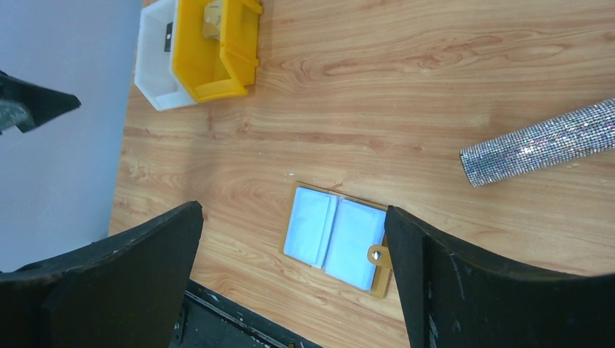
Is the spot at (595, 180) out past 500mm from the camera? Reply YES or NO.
NO.
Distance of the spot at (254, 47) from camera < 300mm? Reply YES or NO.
NO.
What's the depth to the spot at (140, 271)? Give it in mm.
94mm.
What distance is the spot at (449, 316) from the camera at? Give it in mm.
82mm.
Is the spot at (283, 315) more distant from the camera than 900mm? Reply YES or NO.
NO.
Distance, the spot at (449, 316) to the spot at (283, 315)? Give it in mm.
390mm.
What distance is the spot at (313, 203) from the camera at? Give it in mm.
409mm.
